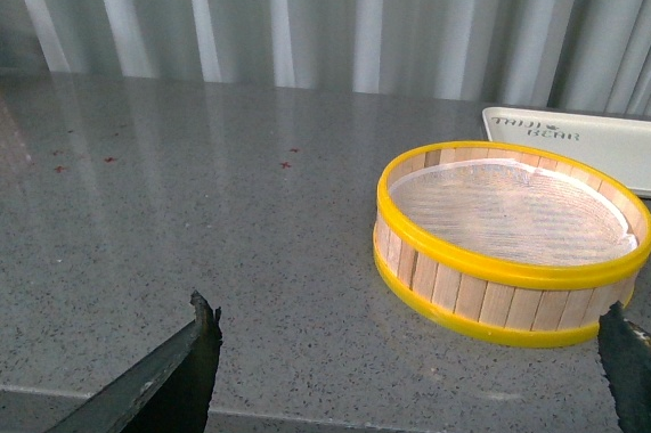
In the pointing direction, the distance still to close between the jaws and the yellow-rimmed wooden steamer basket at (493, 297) is 16.5 cm.
Measured sideways from the fingers, the position of the yellow-rimmed wooden steamer basket is 7.8 cm right.
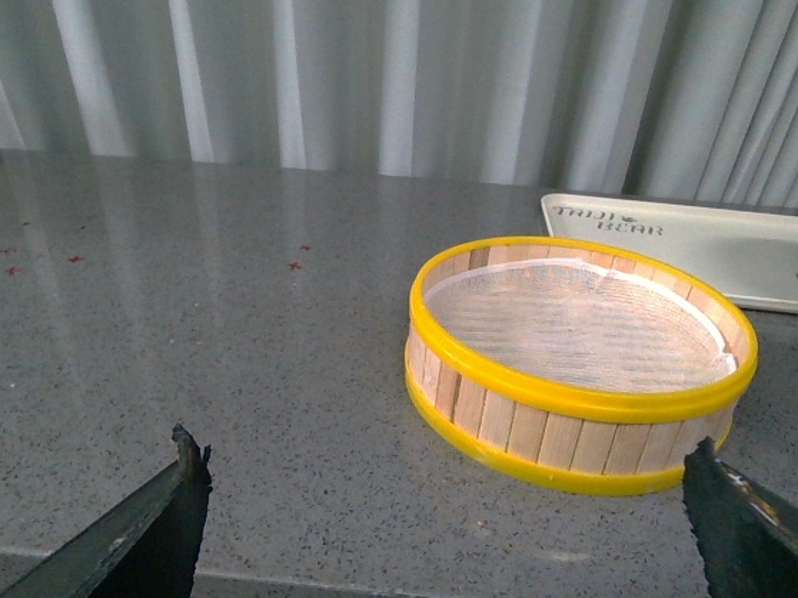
In the pointing direction, the distance still to close between the jaws and the yellow-rimmed wooden steamer basket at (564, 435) is 16.3 cm.
Measured sideways from the fingers, the position of the yellow-rimmed wooden steamer basket is 8.4 cm right.
